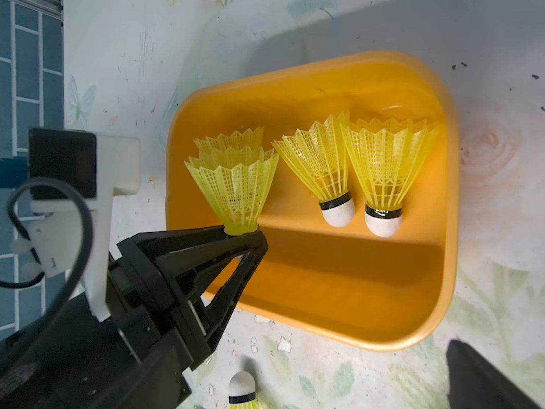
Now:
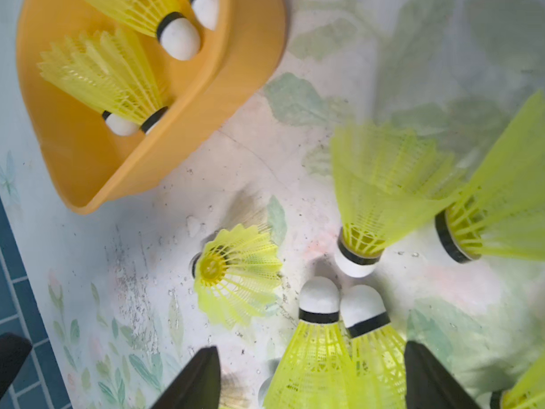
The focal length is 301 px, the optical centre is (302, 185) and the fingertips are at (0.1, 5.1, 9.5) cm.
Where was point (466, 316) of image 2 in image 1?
out of view
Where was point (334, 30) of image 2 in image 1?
[474, 313]
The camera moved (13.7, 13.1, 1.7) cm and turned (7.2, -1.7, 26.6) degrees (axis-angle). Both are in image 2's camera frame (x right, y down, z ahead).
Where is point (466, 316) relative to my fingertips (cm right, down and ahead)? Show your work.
In image 1: out of view, so can't triangulate
Depth ≈ 16.5 cm
Right of the camera ≈ 9.0 cm
Down from the camera ≈ 6.6 cm
Offset = (right, down, depth) − fingertips = (9.0, 6.6, 16.5) − (0.1, 5.1, 9.5) = (8.9, 1.5, 7.0) cm
Would the fingertips close on that exact spot? no
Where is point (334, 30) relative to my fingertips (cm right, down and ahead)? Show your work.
In image 1: (474, 313)
Lens distortion: small, but non-square pixels can throw off triangulation
Depth ≈ 18.1 cm
Right of the camera ≈ 1.9 cm
Down from the camera ≈ -8.7 cm
Offset = (right, down, depth) − fingertips = (1.9, -8.7, 18.1) − (0.1, 5.1, 9.5) = (1.8, -13.8, 8.6) cm
Would the fingertips close on that exact spot? no
